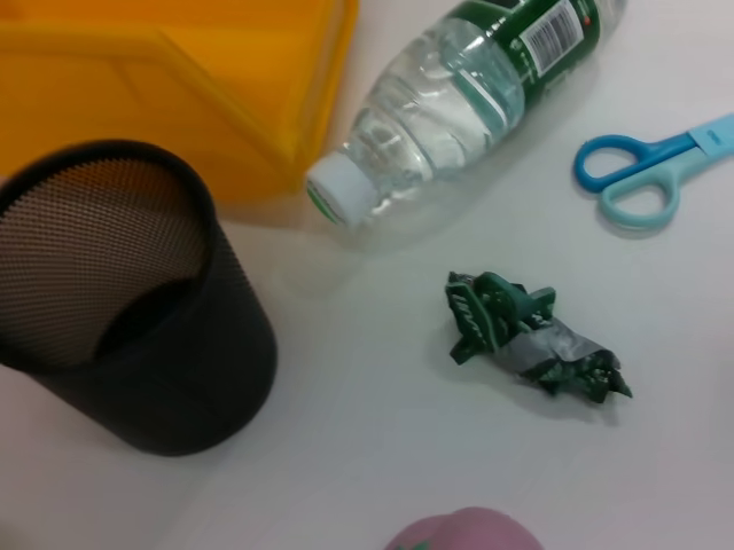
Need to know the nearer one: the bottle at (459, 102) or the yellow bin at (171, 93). The yellow bin
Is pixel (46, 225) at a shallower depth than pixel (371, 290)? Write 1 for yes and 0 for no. 1
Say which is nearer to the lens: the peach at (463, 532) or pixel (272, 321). The peach at (463, 532)
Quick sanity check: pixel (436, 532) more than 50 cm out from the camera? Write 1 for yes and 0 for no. 0
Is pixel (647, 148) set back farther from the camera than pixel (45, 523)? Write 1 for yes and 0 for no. 1
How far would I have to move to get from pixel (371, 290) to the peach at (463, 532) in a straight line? 11.5 cm
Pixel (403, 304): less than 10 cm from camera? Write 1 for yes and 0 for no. 0
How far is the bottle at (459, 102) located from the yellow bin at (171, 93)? 12.4 cm
